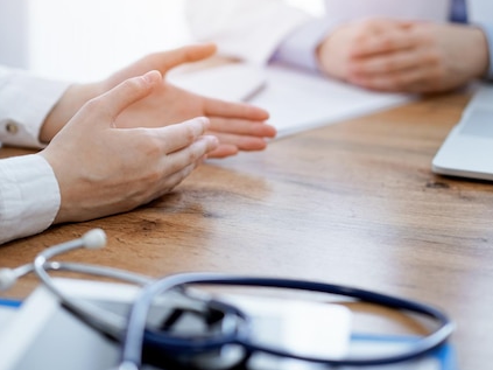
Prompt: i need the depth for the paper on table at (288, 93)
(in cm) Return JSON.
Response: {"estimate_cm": 156.9}

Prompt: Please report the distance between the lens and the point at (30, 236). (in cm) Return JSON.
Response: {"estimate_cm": 113.8}

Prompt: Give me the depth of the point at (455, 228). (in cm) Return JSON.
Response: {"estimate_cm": 117.1}

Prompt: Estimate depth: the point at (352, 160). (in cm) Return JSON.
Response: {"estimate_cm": 133.6}

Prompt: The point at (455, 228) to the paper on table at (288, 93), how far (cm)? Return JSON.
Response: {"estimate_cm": 43.6}

